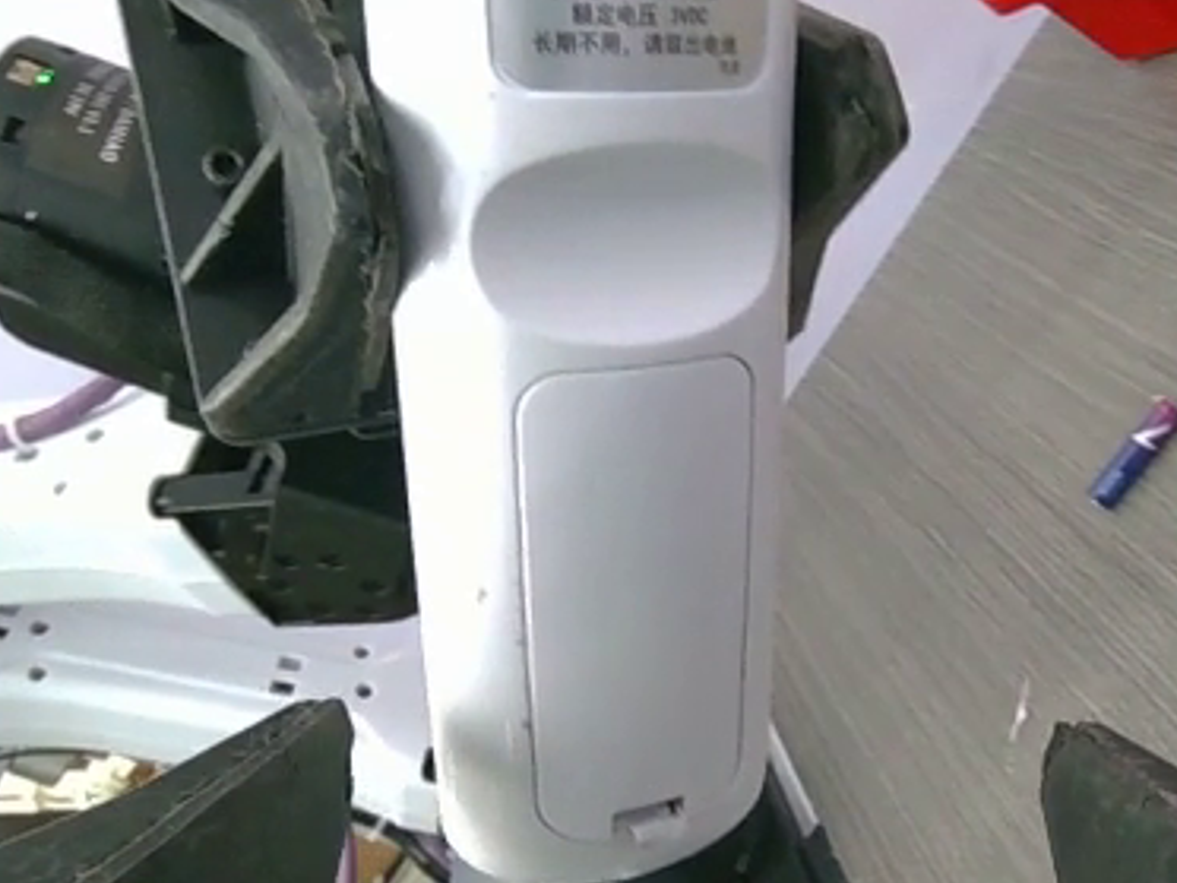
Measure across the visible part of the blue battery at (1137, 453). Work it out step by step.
Actual size: about 4.2 cm
Edges: (1099, 502), (1176, 405)
Size in pixels = sqrt((1176 - 1099)^2 + (502 - 405)^2) = 124 px
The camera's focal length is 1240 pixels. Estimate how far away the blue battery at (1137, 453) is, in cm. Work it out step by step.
Depth = focal length * actual size / size in pixels = 1240 * 4.2 / 124 = 42.0 cm
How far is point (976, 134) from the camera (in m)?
0.648
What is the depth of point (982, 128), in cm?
64.3
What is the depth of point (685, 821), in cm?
15.8
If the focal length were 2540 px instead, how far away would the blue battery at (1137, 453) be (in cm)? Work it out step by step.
Depth = focal length * actual size / size in pixels = 2540 * 4.2 / 124 = 86.0 cm
